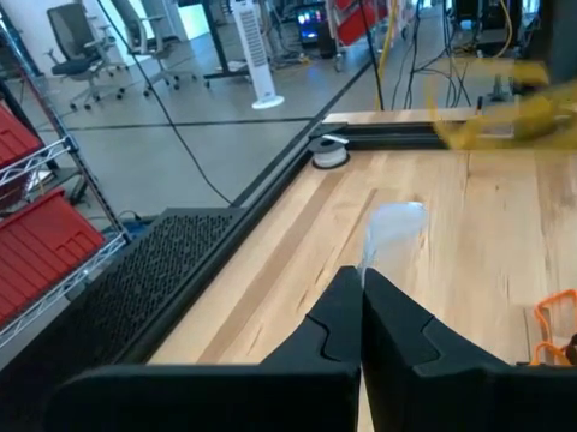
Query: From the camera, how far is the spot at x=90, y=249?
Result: 124.0 centimetres
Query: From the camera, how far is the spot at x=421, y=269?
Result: 41.0 centimetres
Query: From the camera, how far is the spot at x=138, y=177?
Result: 286.8 centimetres
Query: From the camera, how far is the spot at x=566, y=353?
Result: 28.6 centimetres
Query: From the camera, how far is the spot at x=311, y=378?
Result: 3.4 centimetres
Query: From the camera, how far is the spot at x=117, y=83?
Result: 524.0 centimetres
